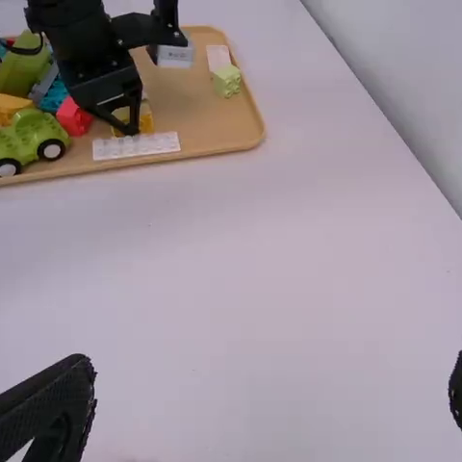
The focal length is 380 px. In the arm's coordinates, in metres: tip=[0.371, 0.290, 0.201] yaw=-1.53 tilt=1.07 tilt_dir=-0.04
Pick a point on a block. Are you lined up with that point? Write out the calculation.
Block: pixel (71, 115)
Where the gripper would land if it went straight down: (236, 457)
Error right in the image ~ -0.201 m
Error up in the image ~ 0.324 m
Image right, in the arm's axes = (cos(yaw), sin(yaw)) = (cos(-1.53), sin(-1.53)) = (0.041, -0.999)
Image up, in the arm's axes = (-sin(yaw), cos(yaw)) = (0.999, 0.041)
Move = error right * image right + error up * image up = -0.201 * (0.041, -0.999) + 0.324 * (0.999, 0.041) = (0.315, 0.214) m
Goal = tip + move = (0.371, 0.290) + (0.315, 0.214) = (0.686, 0.504) m
Length of the move = sqrt(0.315**2 + 0.214**2) = 0.381 m
Lined up (within 0.02 m)? 0.381 >= 0.02, so no
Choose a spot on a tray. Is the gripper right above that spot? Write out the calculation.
Tray: pixel (212, 124)
Where the gripper would land if it went straight down: (236, 457)
Error right in the image ~ -0.049 m
Error up in the image ~ 0.365 m
Image right, in the arm's axes = (cos(yaw), sin(yaw)) = (cos(-1.53), sin(-1.53)) = (0.041, -0.999)
Image up, in the arm's axes = (-sin(yaw), cos(yaw)) = (0.999, 0.041)
Move = error right * image right + error up * image up = -0.049 * (0.041, -0.999) + 0.365 * (0.999, 0.041) = (0.363, 0.064) m
Goal = tip + move = (0.371, 0.290) + (0.363, 0.064) = (0.734, 0.354) m
Length of the move = sqrt(0.363**2 + 0.064**2) = 0.369 m
Lined up (within 0.02 m)? 0.369 >= 0.02, so no
